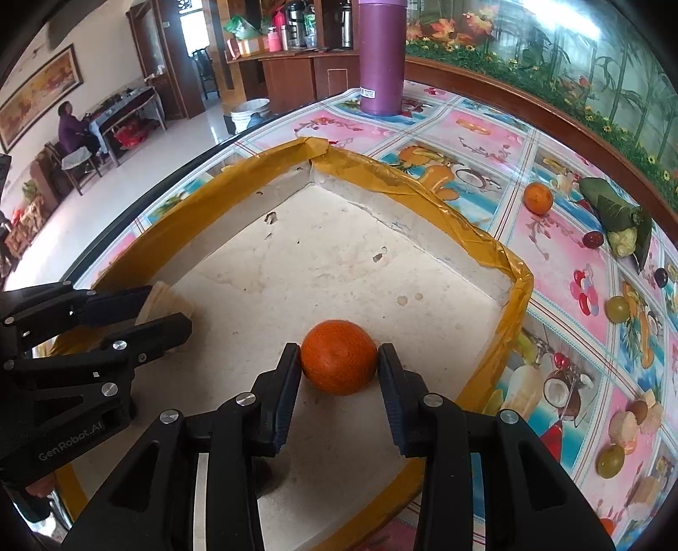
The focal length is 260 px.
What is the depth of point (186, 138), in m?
2.165
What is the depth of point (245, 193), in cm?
16.8
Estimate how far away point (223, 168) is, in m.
0.243
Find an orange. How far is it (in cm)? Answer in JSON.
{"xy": [339, 358], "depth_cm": 9.9}
